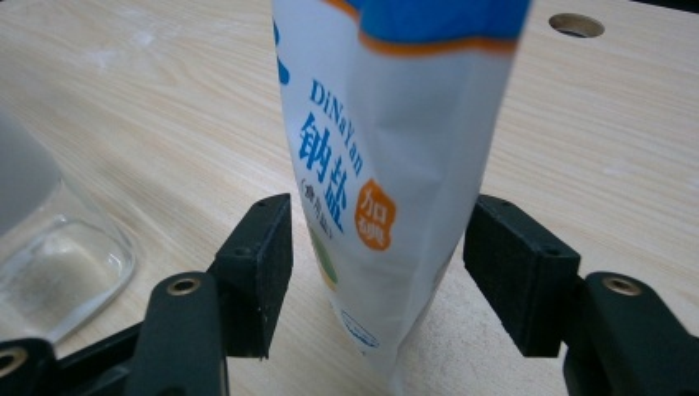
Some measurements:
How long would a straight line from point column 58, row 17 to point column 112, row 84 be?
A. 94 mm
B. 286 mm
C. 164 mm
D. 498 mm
C.
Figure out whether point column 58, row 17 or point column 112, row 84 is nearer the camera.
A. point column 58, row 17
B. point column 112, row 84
B.
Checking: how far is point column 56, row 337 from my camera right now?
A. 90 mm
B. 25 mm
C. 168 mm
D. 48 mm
C.
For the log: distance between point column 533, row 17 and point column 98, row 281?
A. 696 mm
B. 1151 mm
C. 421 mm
C.
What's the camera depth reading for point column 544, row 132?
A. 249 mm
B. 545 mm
A.
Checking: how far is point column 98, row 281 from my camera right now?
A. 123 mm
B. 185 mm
B.
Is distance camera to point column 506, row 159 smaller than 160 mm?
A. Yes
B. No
B.
